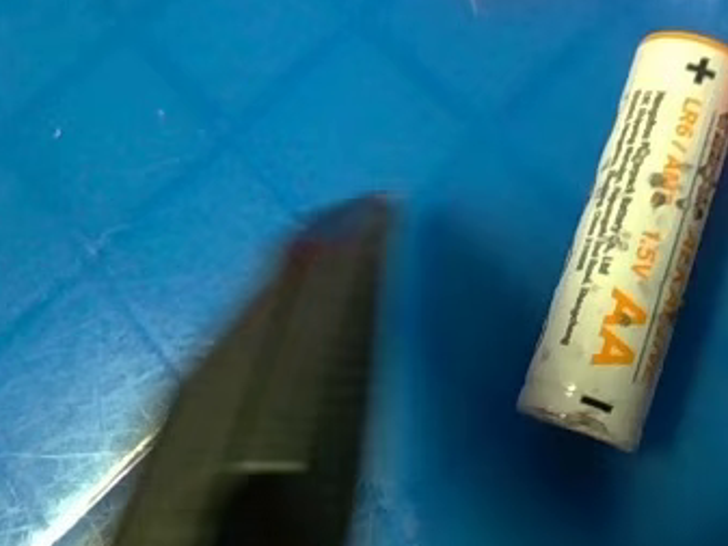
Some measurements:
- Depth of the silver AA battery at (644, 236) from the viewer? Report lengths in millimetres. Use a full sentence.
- The camera is separated from the silver AA battery at (644, 236) by 100 mm.
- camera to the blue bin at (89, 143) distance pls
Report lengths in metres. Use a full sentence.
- The blue bin at (89, 143) is at a depth of 0.128 m.
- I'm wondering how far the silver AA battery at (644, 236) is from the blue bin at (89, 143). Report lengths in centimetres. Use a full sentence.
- The silver AA battery at (644, 236) lies at a distance from the blue bin at (89, 143) of about 8.3 cm.
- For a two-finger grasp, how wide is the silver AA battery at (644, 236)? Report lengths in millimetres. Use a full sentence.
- The silver AA battery at (644, 236) is approximately 14 mm in width.
